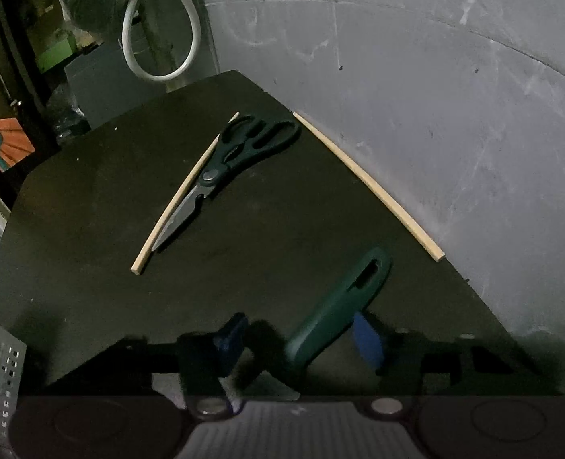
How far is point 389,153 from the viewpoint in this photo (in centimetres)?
20.1

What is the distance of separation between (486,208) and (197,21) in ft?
2.213

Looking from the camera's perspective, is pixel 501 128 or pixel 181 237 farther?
pixel 181 237

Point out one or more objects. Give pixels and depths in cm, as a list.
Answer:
- chopstick (177, 197): 25.5 cm
- green-handled knife (340, 305): 15.9 cm
- black table (95, 210): 28.6 cm

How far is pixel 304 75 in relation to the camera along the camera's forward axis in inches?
10.68

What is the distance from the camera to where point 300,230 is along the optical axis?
0.699 ft

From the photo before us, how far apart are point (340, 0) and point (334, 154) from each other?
0.459 ft

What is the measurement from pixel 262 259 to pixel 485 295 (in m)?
0.148

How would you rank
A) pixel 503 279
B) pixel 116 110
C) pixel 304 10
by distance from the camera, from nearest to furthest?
1. pixel 503 279
2. pixel 304 10
3. pixel 116 110

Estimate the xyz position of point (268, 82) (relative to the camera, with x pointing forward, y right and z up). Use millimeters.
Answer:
(376, -21, 202)

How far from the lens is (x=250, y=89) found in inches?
16.11

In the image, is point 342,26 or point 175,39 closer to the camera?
point 342,26

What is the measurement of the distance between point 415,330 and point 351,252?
0.067 metres

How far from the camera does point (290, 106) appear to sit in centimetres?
33.6

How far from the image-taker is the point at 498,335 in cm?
13.6

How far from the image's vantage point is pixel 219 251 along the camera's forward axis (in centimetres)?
21.4

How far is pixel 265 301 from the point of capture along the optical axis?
0.181m

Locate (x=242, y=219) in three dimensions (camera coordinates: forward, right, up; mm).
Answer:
(231, -31, 8)
